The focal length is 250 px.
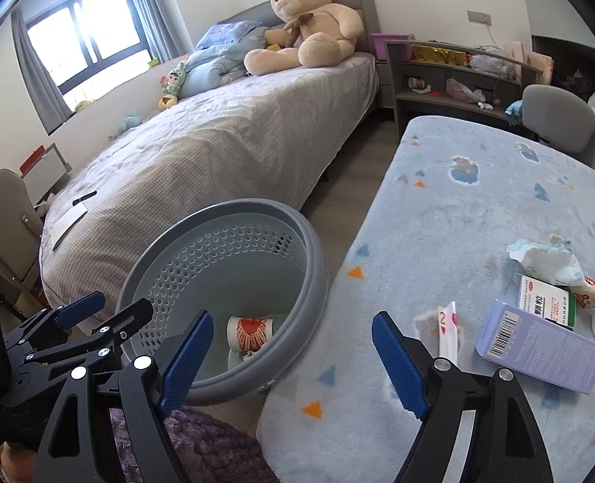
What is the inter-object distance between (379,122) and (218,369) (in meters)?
1.654

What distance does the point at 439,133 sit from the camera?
39.7 cm

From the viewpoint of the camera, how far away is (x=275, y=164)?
2.355ft

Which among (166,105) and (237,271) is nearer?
(237,271)

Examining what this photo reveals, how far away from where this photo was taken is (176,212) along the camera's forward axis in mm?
484

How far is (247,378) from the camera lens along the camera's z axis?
159 mm

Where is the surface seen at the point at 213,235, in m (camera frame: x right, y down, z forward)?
(-0.127, -0.010, 0.358)

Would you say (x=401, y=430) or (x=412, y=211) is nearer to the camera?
(x=401, y=430)

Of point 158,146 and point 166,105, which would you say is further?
point 166,105

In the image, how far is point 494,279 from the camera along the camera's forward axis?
0.186 meters

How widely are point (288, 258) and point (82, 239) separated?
407 millimetres

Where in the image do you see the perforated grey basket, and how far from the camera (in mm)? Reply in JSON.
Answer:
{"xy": [313, 261], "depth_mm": 221}

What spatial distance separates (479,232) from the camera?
0.227m

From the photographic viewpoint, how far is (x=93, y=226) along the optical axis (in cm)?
36.0

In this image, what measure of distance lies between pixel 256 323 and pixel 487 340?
36.4cm

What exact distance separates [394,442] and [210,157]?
0.608 m

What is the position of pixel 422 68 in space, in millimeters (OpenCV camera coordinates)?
(745, -1037, 1048)

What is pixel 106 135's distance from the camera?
1.249 meters
